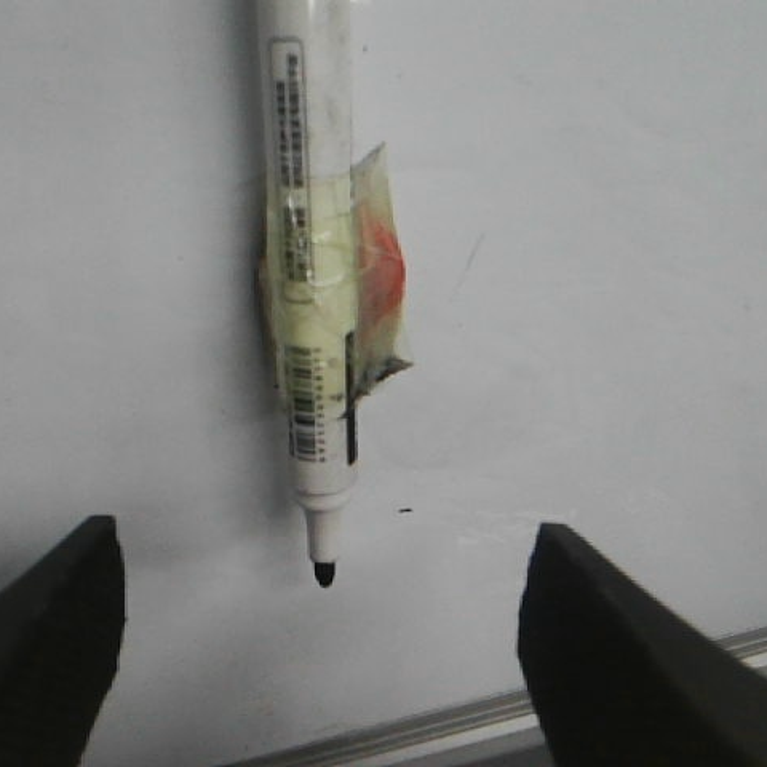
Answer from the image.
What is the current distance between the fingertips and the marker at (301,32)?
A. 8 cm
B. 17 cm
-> A. 8 cm
